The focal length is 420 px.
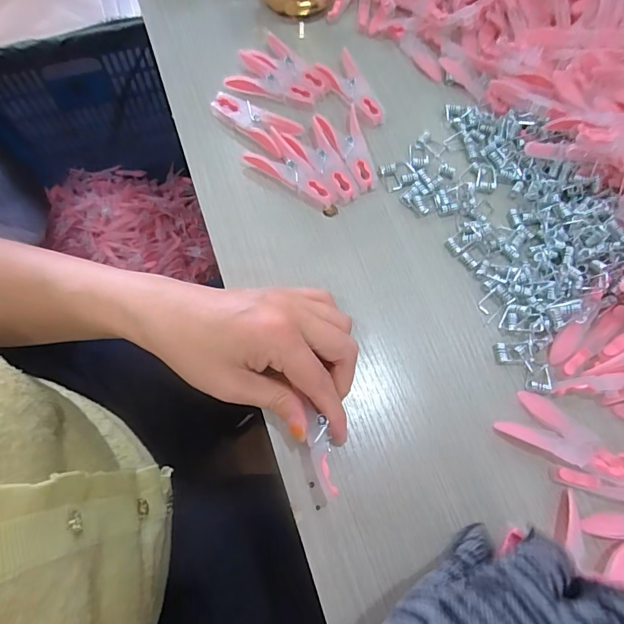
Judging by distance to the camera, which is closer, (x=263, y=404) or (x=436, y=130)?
(x=263, y=404)

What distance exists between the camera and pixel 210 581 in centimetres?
37.9

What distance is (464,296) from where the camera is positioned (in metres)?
0.31

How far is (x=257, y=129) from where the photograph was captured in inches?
13.45

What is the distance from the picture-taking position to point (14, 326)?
286mm

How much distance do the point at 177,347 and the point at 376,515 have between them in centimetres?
15.6

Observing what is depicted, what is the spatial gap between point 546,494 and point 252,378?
0.20m

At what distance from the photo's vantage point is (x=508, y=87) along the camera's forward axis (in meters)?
0.36

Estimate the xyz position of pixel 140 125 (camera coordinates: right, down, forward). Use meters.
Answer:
(-0.433, -0.473, 1.058)

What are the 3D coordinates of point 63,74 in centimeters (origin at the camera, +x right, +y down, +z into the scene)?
(-53.0, -50.6, 89.0)

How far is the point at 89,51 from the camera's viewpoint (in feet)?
2.83

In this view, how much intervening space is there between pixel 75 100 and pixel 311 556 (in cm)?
110.0

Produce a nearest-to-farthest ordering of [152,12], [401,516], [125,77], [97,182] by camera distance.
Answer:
[401,516] → [152,12] → [125,77] → [97,182]

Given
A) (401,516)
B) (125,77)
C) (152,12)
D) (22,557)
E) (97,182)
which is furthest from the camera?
(97,182)

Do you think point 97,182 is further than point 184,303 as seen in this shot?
Yes

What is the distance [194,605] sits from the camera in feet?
1.21

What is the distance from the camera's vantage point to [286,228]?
1.046 ft

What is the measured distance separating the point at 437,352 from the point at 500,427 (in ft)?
0.20

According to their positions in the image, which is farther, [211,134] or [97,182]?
[97,182]

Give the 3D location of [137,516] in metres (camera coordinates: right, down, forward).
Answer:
(-0.128, 0.151, 0.307)

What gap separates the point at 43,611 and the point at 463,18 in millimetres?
520

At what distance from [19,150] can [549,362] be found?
122.7 cm

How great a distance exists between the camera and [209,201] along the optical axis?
13.13 inches
